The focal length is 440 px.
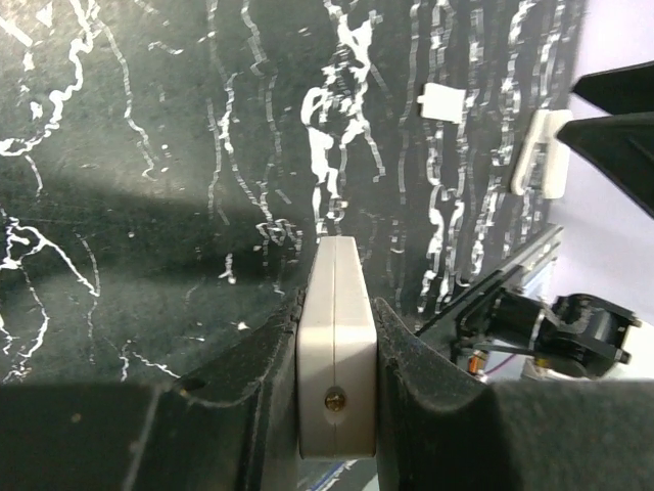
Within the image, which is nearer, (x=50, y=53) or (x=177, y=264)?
(x=50, y=53)

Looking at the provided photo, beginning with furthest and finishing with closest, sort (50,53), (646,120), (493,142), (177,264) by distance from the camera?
(493,142)
(646,120)
(177,264)
(50,53)

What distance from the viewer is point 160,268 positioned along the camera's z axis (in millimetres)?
193

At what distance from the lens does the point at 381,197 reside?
31.1 centimetres

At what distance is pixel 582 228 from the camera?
0.720m

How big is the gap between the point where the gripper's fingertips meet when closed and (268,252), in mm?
99

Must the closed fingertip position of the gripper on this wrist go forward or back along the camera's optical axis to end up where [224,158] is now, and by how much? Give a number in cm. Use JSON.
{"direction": "forward", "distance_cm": 5.5}

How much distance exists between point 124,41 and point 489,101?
1.128 feet

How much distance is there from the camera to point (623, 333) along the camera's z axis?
1.475 ft

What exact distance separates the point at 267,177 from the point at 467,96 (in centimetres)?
23.1

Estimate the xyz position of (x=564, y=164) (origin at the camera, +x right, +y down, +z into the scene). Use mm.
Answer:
(272, -93, 492)

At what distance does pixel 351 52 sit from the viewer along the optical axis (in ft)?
0.823

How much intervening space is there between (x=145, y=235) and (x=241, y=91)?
0.254ft

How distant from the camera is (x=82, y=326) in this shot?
0.173 m

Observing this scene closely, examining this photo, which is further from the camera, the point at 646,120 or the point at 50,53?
the point at 646,120

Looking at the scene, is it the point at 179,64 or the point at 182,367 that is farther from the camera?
the point at 182,367

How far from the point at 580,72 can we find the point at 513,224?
300 millimetres

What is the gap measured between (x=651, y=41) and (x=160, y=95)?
2.294 ft

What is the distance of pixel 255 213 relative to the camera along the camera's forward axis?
0.227 metres

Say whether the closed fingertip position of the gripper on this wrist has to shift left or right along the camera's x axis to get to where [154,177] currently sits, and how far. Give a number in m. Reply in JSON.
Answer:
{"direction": "left", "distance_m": 0.073}

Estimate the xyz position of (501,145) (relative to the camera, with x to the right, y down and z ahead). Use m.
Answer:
(0.185, -0.105, 0.460)

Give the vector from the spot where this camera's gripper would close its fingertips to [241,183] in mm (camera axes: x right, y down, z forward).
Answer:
(-45, -49, 66)

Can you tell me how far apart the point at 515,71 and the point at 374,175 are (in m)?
0.251

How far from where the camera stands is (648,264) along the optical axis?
2.189ft

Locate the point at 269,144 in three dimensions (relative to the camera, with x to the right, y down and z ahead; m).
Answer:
(-0.029, -0.050, 0.222)

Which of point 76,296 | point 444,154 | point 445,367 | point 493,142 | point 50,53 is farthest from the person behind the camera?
point 493,142

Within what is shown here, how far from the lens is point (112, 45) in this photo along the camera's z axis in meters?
0.158
